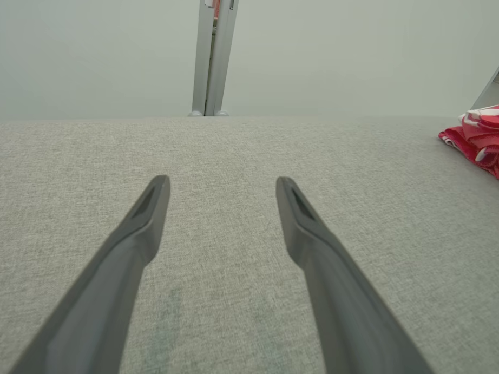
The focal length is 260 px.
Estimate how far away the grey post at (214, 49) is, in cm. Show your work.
True span ≈ 7.7 cm
Edges: (196, 48), (230, 51)
Span in the image = √((230 - 196)² + (51 - 48)²) = 34 px
Distance = focal length · true span / span in the image = 260 · 7.7 / 34 = 58.9 cm
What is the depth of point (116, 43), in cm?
52.1
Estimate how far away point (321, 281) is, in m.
0.069
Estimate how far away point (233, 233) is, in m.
0.182
